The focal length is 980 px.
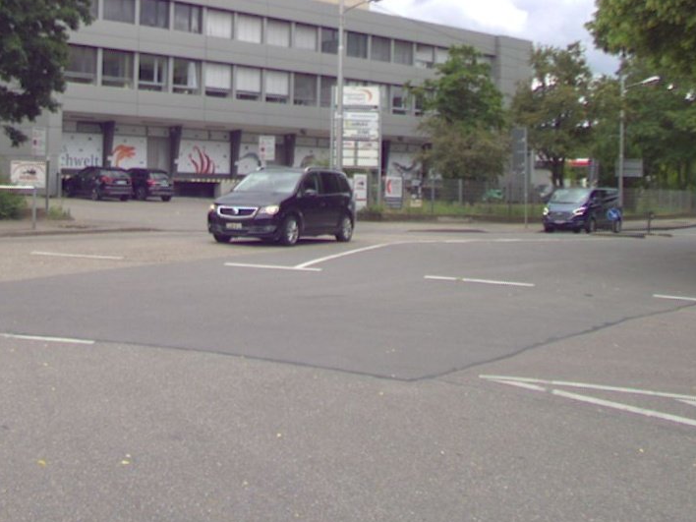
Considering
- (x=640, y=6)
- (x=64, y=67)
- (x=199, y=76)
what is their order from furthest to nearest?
1. (x=199, y=76)
2. (x=64, y=67)
3. (x=640, y=6)

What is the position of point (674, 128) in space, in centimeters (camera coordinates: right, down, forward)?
(2386, -991, 7872)

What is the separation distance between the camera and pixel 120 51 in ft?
167

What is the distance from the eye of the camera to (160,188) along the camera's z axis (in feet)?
162

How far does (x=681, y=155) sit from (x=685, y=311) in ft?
215

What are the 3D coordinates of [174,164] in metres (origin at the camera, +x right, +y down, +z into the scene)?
(-10.29, -5.46, 57.42)

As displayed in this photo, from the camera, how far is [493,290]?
533 inches

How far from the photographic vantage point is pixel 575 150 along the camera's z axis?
190ft

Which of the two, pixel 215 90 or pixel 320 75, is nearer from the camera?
pixel 215 90

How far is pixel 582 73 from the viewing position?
59.8 meters

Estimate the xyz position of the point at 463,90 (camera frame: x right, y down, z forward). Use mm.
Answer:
(5644, -8359, 50835)

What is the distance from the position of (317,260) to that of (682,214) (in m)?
60.2

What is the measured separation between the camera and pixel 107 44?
5030cm

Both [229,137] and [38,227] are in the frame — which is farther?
[229,137]

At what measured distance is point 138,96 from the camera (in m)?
52.0

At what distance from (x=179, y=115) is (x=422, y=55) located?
23.2 m

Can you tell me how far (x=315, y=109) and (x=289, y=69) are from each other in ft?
11.6

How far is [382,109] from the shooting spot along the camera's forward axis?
4163cm

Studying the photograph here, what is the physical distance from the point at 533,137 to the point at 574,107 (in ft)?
8.74

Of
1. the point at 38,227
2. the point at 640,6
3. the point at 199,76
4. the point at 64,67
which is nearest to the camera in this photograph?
the point at 640,6

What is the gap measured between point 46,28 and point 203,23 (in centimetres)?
3105

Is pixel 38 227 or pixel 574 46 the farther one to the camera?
pixel 574 46

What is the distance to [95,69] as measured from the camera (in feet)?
165
